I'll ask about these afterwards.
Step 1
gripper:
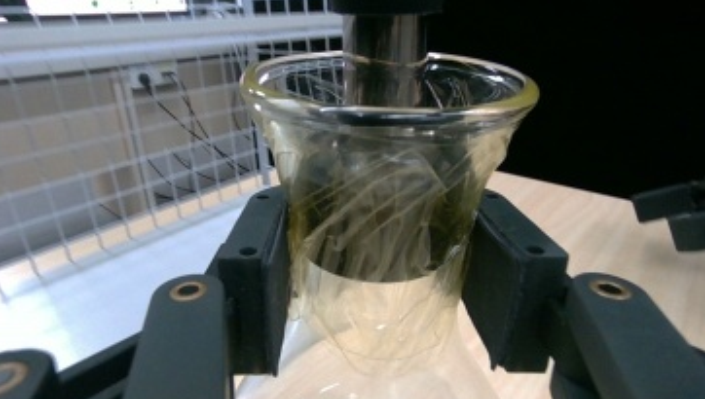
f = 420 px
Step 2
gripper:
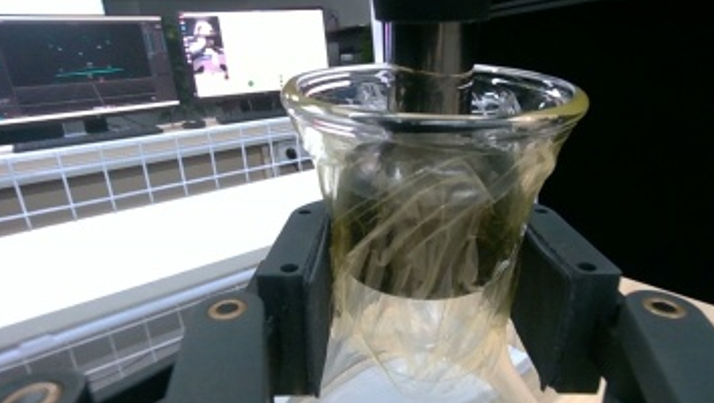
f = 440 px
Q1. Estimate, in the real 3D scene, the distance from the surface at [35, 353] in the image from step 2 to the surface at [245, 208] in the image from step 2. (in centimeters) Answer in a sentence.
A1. The segment joining the surface at [35, 353] in the image from step 2 and the surface at [245, 208] in the image from step 2 has a length of 14.8 cm.

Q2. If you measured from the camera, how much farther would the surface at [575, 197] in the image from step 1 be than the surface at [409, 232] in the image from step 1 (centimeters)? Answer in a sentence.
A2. The distance from the camera to the surface at [575, 197] in the image from step 1 exceeds that to the surface at [409, 232] in the image from step 1 by 40.6 cm.

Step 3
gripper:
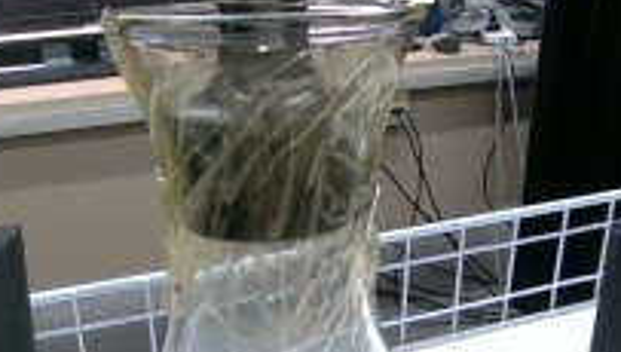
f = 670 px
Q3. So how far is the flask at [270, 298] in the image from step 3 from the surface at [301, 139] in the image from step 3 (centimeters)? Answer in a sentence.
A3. The direct distance between the flask at [270, 298] in the image from step 3 and the surface at [301, 139] in the image from step 3 works out to 2.7 cm.

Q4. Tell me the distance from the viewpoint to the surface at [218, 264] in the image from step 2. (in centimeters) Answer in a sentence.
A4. The range from the camera to the surface at [218, 264] in the image from step 2 is 22.1 cm.

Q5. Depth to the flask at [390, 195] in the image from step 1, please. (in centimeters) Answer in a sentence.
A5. The z-distance from the camera to the flask at [390, 195] in the image from step 1 is 7.0 cm.

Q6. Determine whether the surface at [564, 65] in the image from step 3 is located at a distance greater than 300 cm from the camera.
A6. no

